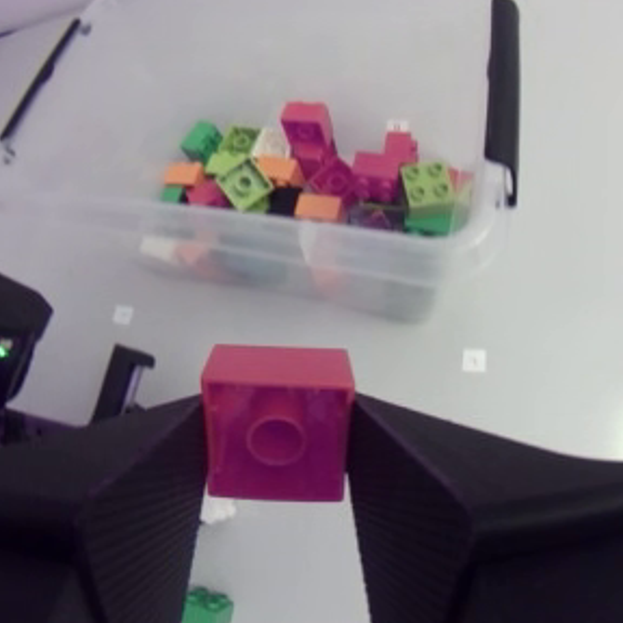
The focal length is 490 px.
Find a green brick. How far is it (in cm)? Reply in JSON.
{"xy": [208, 606], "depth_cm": 27.0}
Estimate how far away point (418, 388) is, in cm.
31.6
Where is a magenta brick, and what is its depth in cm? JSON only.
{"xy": [275, 388], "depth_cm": 9.6}
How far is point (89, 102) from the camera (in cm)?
32.1
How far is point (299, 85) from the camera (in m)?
0.350
